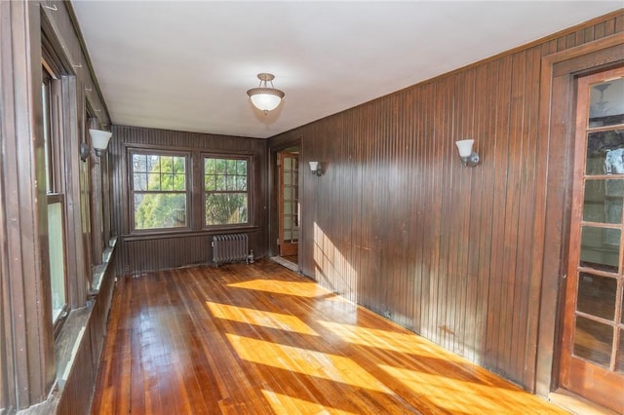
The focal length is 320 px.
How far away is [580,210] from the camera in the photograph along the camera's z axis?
2.22m

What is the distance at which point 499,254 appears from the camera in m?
2.62

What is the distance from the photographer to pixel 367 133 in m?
4.07

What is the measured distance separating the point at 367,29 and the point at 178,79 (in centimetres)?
199

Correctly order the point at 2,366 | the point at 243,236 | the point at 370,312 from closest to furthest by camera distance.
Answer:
the point at 2,366 → the point at 370,312 → the point at 243,236

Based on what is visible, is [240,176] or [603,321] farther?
[240,176]

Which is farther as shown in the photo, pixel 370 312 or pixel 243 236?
pixel 243 236

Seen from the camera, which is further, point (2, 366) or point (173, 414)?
point (173, 414)

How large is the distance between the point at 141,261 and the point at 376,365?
4.72 meters

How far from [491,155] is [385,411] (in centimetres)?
215

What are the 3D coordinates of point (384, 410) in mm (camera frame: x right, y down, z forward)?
(501, 1402, 2186)

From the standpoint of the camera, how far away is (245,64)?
2.82 metres

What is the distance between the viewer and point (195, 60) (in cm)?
273

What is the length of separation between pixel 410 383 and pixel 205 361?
68.6 inches

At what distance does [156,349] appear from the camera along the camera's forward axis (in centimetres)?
300

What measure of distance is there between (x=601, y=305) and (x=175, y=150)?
6.14 m

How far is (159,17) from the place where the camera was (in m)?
2.05

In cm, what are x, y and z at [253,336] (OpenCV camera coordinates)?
(-61, 133, 326)

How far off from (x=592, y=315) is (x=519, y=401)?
80 centimetres

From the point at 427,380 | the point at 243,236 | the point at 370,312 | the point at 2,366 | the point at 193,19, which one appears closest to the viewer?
the point at 2,366

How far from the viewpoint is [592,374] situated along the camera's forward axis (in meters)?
2.19

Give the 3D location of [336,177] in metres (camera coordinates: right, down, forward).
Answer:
(0.37, -0.44, 4.66)

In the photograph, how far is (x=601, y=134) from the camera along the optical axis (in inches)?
84.3
